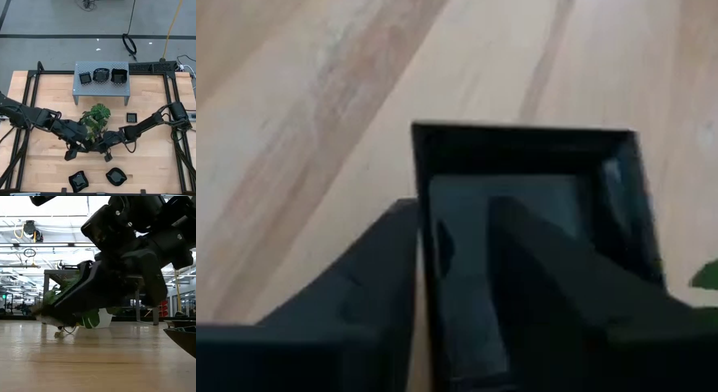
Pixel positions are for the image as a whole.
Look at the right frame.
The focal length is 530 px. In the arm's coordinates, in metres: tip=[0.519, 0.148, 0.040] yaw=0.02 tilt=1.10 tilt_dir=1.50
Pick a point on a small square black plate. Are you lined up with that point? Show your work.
Small square black plate: at (534, 171)
Spot straight below the gripper: (440, 231)
Gap right in the picture ≈ 0.022 m
Gap up in the picture ≈ 0.017 m
Picture right, in the arm's axes = (cos(yaw), sin(yaw)) = (cos(0.02), sin(0.02)) = (1.000, 0.020)
Picture up, in the arm's axes = (-sin(yaw), cos(yaw)) = (-0.020, 1.000)
Move = gap right · picture right + gap up · picture up = 0.022 · (1.000, 0.020) + 0.017 · (-0.020, 1.000) = (0.022, 0.017) m
Target = tip + move = (0.519, 0.148) + (0.022, 0.017) = (0.541, 0.165) m
Length of the move = √(0.022² + 0.017²) = 0.028 m
Lined up (within 0.02 m)? 0.028 ≥ 0.02, so no
